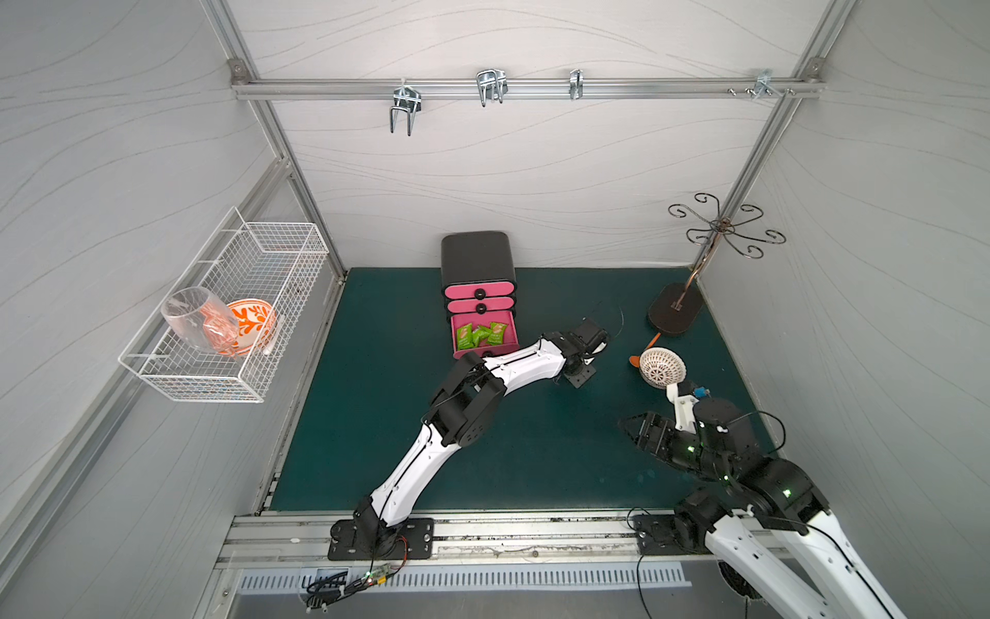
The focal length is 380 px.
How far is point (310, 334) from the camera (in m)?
1.118
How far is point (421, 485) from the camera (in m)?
0.648
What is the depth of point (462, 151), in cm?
96.9
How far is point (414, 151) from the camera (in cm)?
96.6
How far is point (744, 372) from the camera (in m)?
1.058
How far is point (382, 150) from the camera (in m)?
0.960
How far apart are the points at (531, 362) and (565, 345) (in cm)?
11.3
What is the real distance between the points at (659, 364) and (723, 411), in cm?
46.3
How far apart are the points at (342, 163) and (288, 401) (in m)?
0.633
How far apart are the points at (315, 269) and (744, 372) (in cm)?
113.2
